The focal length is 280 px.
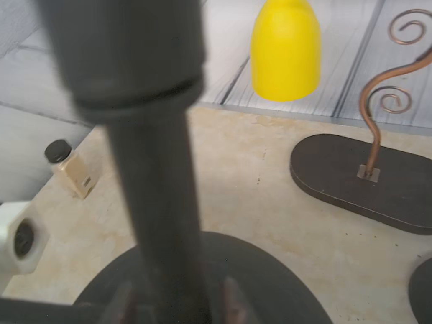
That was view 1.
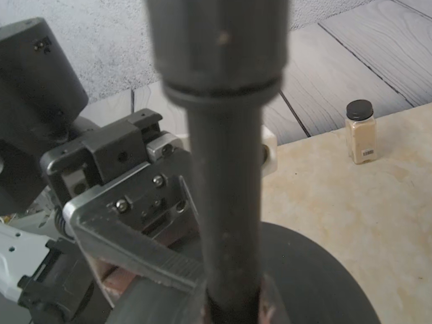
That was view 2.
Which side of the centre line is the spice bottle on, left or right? Right
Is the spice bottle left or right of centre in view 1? Left
